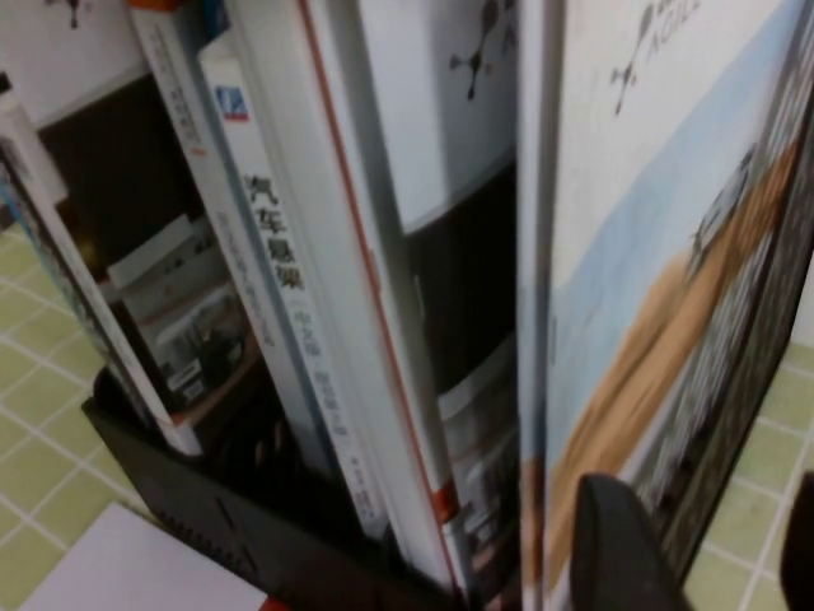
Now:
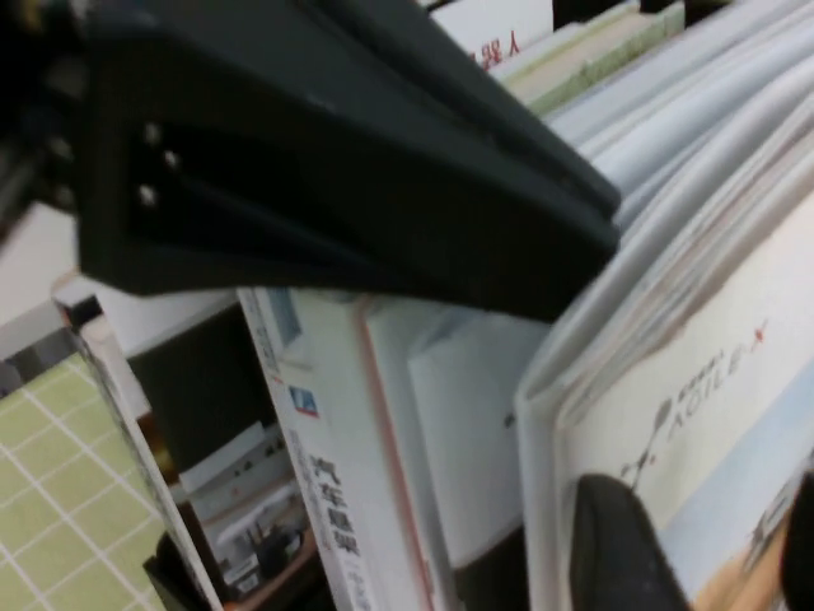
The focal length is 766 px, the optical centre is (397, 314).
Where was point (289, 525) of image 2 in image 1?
[228, 330]
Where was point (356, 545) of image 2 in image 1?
[300, 276]
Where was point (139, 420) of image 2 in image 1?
[58, 207]
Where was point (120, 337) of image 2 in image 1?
[28, 106]
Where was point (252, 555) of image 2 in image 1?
[194, 360]
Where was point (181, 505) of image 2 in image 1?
[113, 305]
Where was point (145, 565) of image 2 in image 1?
[84, 408]
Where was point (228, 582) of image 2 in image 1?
[172, 388]
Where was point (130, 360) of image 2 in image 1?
[41, 133]
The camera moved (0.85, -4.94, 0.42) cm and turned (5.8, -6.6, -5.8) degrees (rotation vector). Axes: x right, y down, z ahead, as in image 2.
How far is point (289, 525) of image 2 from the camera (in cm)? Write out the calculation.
In image 1: (228, 330)
Lens distortion: small
Corrected for the turn = (228, 330) rotated by (-5.8, 6.6, 5.8) degrees = (313, 394)
Disparity in y = 394 − 525 = -131 px
Pixels from centre = 394 − 314 = 80 px
Depth = (focal length × move down − pixels from centre × move ahead) ÷ disparity = (766 × (-4.94) − 80 × 0.42) ÷ (-131) = (-3784.04 − 33.6) ÷ (-131) = -3817.64 ÷ (-131) = 29.1 cm
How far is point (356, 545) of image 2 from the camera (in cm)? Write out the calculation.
In image 1: (300, 276)
Lens distortion: small
Corrected for the turn = (300, 276) rotated by (-5.8, 6.6, 5.8) degrees = (389, 348)
Disparity in y = 348 − 545 = -197 px
Pixels from centre = 348 − 314 = 34 px
Depth = (focal length × move down − pixels from centre × move ahead) ÷ disparity = (766 × (-4.94) − 34 × 0.42) ÷ (-197) = (-3784.04 − 14.28) ÷ (-197) = -3798.32 ÷ (-197) = 19.3 cm
